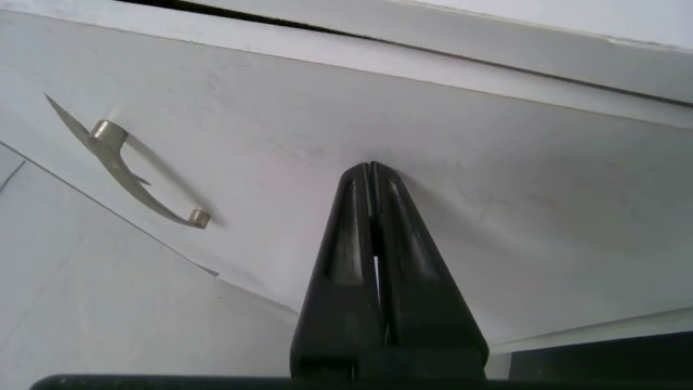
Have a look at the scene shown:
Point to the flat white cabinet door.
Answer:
[520,163]

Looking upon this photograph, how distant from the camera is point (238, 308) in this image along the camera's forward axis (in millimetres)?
800

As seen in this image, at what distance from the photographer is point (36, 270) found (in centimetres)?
88.8

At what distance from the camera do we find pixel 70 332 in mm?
824
